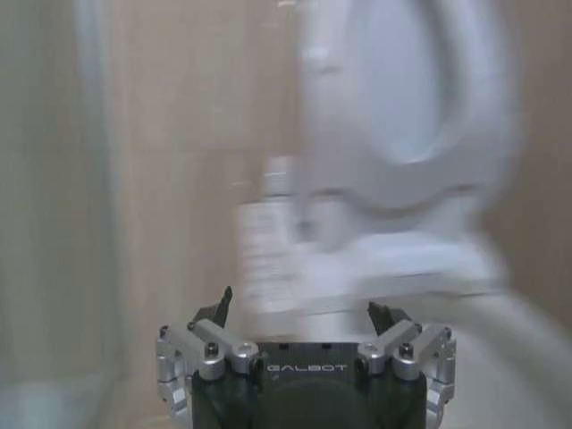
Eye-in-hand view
<question>Less than 16 inches from the camera: is that where the spot at pixel (500, 130) is?</question>
<answer>Nope</answer>
<question>What's the distance between the spot at pixel (552, 95) and the spot at pixel (286, 29)? (Unit: inches) Tell me briefly.</question>
<answer>The spot at pixel (552, 95) and the spot at pixel (286, 29) are 26.0 inches apart.</answer>
<question>In this image, is the spot at pixel (207, 37) over 40 inches away from the camera?</question>
<answer>Nope</answer>
<question>The spot at pixel (88, 52) is it farther from camera than the spot at pixel (552, 95)?</question>
<answer>Nope</answer>
